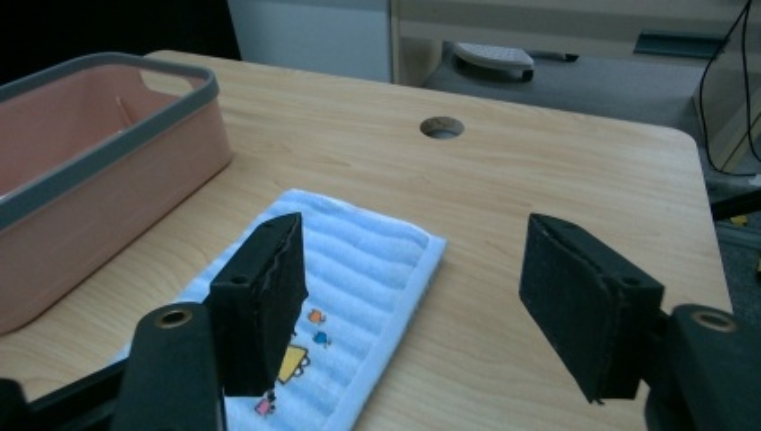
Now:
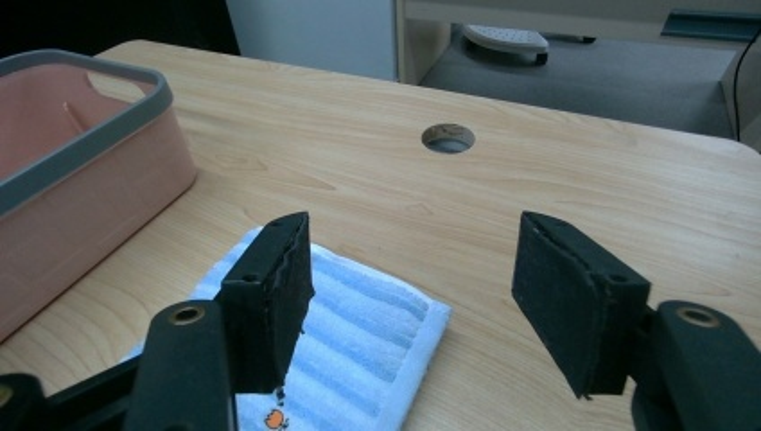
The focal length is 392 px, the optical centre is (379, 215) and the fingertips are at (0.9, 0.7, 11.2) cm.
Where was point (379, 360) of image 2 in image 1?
[393, 276]
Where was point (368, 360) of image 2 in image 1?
[384, 277]
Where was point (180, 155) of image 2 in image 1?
[221, 138]
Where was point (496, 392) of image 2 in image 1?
[481, 300]
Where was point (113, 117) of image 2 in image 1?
[168, 106]
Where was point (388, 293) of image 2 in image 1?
[398, 231]
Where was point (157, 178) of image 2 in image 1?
[203, 155]
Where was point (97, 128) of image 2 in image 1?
[154, 115]
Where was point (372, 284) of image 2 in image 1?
[385, 226]
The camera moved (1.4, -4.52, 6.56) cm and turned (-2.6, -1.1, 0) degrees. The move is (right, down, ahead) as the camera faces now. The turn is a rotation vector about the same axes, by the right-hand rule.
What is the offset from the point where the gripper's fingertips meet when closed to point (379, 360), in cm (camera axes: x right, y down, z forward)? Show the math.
In image 1: (393, 276)
Lens distortion: small
With the camera's turn undone = (393, 276) rotated by (2.6, 1.1, 0) degrees = (400, 258)
Shift in y = 258 - 360 = -102 px
Pixels from centre = 258 - 215 = 43 px
Depth = (focal length * move down - pixels from centre * move ahead) / shift = (392 * (-4.52) - 43 * 6.56) / (-102) = (-1771.84 - 282.08) / (-102) = -2053.92 / (-102) = 20.1 cm
Right of the camera = (x - centre x) * depth / focal length = (379 - 379) * 20.1 / 392 = 0.0 cm
Down from the camera = (y - centre y) * depth / focal length = (360 - 215) * 20.1 / 392 = 7.4 cm
Offset = (right, down, depth) - fingertips = (0.0, 7.4, 20.1) - (0.9, 0.7, 11.2) = (-0.9, 6.7, 8.9) cm
Between the fingers? no
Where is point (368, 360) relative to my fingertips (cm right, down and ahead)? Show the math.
In image 1: (384, 277)
Lens distortion: small
With the camera's turn undone = (384, 277) rotated by (2.6, 1.1, 0) degrees = (391, 259)
Shift in y = 259 - 360 = -101 px
Pixels from centre = 259 - 215 = 44 px
Depth = (focal length * move down - pixels from centre * move ahead) / shift = (392 * (-4.52) - 44 * 6.56) / (-101) = (-1771.84 - 288.64) / (-101) = -2060.48 / (-101) = 20.4 cm
Right of the camera = (x - centre x) * depth / focal length = (368 - 379) * 20.4 / 392 = -0.6 cm
Down from the camera = (y - centre y) * depth / focal length = (360 - 215) * 20.4 / 392 = 7.5 cm
Offset = (right, down, depth) - fingertips = (-0.6, 7.5, 20.4) - (0.9, 0.7, 11.2) = (-1.5, 6.8, 9.2) cm
Between the fingers? no
